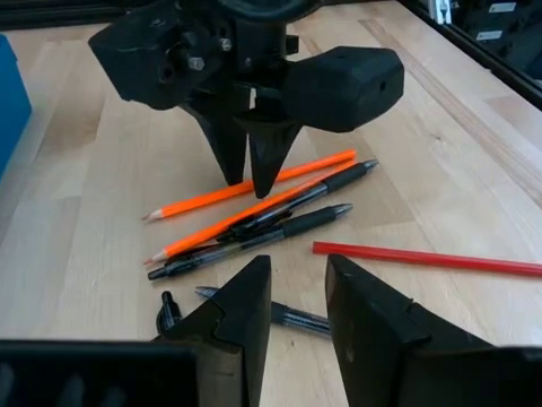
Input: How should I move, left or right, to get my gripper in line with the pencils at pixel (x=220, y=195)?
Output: left
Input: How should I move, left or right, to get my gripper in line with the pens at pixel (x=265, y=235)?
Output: left
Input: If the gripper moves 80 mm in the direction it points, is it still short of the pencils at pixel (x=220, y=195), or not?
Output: yes
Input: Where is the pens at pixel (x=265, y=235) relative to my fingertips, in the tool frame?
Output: left by 11 mm / down by 43 mm / forward by 121 mm
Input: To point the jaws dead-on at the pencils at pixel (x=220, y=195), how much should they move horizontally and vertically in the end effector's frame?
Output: left by 44 mm / down by 28 mm
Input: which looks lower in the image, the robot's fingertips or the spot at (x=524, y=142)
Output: the robot's fingertips
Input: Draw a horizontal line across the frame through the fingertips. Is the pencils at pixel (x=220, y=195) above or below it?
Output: above
